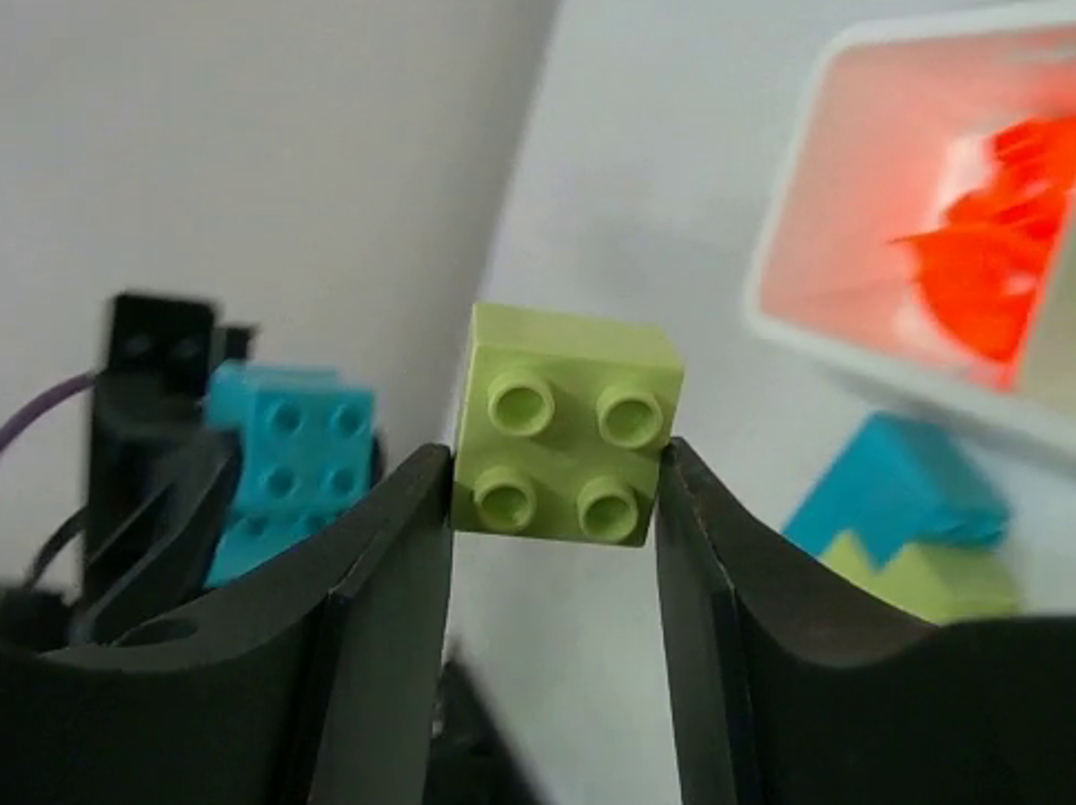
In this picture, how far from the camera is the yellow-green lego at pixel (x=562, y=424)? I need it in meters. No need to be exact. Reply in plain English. The yellow-green lego at pixel (x=562, y=424) lies at roughly 0.13 meters from the camera.
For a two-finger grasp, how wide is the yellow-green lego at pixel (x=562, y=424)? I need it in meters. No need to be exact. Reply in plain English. From the image, the width of the yellow-green lego at pixel (x=562, y=424) is estimated at 0.03 meters.
